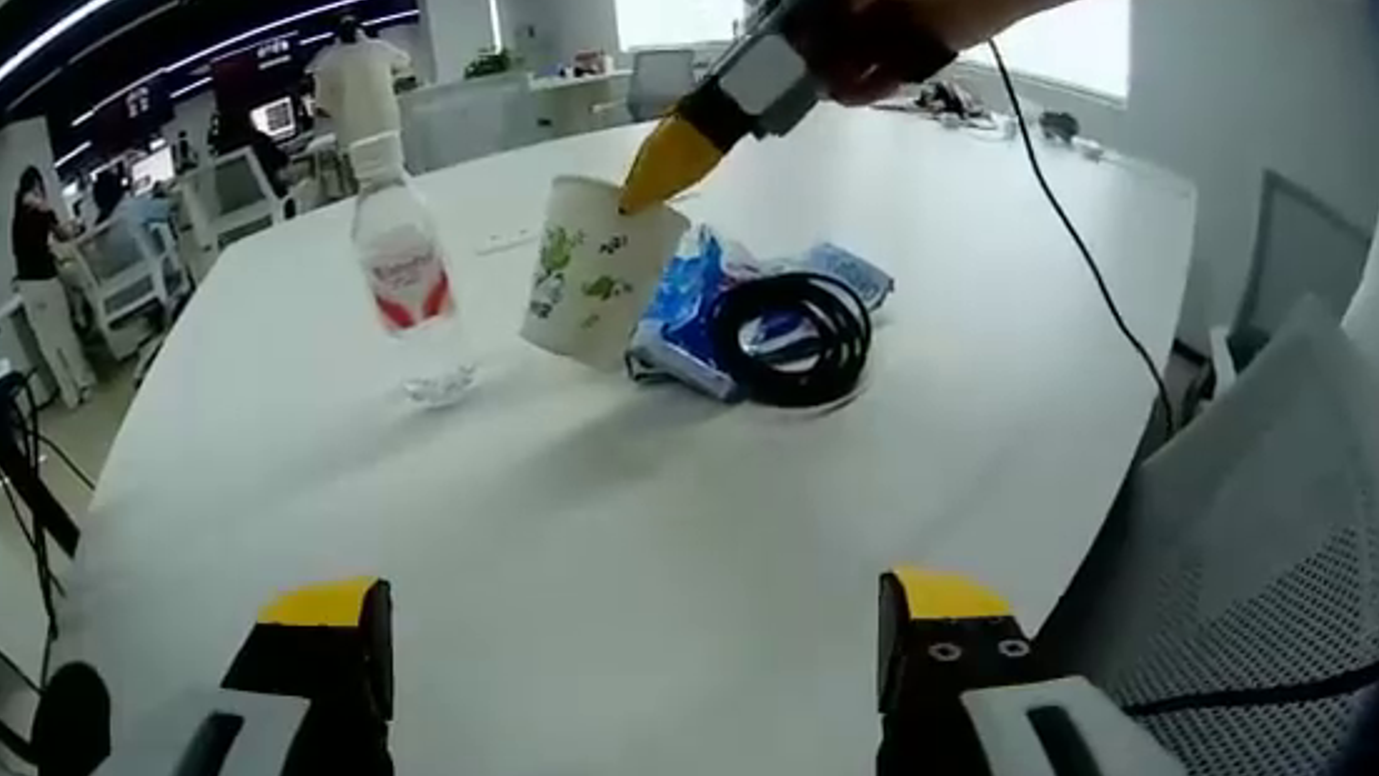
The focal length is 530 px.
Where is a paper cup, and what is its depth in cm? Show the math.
Pixel: (599, 269)
Edge pixels: (567, 354), (617, 212)
Size in the image = sqrt((617 - 567)**2 + (354 - 212)**2) = 151 px
True size ~ 7.1 cm
Depth = focal length * true size / size in the image = 530 * 7.1 / 151 = 24.9 cm
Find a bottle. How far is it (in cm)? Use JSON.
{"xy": [394, 229], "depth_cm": 27.2}
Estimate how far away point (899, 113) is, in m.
1.255
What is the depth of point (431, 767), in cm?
14.3
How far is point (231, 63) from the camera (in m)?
2.143
